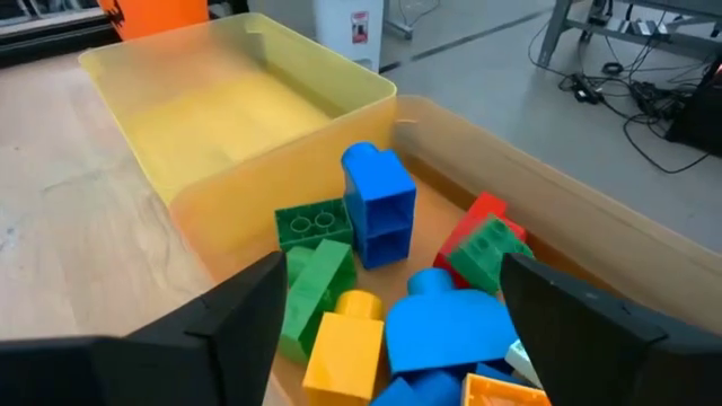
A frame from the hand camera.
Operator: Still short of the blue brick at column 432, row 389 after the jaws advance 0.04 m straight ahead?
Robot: no
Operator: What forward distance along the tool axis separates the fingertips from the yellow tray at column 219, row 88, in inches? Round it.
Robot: That'd be 13 in.
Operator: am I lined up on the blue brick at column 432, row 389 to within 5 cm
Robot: no
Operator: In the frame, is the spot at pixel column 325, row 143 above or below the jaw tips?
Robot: In the frame, the spot at pixel column 325, row 143 is above the jaw tips.
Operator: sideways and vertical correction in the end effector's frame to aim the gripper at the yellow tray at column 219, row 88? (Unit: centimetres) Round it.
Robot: It's 18 cm left and 3 cm up in the gripper's frame.
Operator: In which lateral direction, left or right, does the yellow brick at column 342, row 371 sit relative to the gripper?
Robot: Left, judging by the image.
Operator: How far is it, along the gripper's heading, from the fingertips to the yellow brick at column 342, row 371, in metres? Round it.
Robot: Around 0.03 m to go.
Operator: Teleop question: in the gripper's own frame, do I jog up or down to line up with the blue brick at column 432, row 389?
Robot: In the gripper's frame, the vertical direction toward the blue brick at column 432, row 389 is down.
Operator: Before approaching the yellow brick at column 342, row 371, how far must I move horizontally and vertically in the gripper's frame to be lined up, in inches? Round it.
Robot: Shift 1 in left and 3 in down.
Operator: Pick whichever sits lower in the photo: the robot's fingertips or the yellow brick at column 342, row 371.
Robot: In the photo, the yellow brick at column 342, row 371 appears lower than the robot's fingertips.
